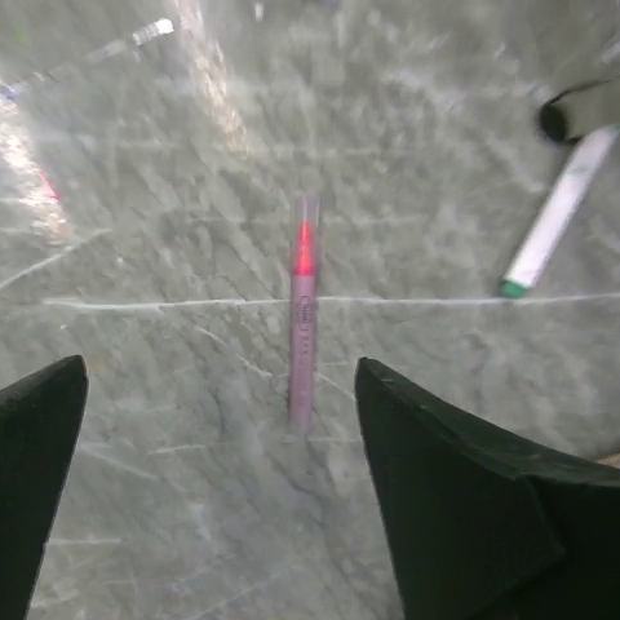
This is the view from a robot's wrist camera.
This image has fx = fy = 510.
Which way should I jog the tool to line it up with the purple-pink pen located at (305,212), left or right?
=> The answer is right.
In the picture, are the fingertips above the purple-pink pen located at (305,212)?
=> No.
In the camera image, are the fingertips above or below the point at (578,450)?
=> The fingertips appear above the point at (578,450) in the camera image.
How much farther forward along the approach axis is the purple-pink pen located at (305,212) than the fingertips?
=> Roughly 117 mm ahead of the tips.
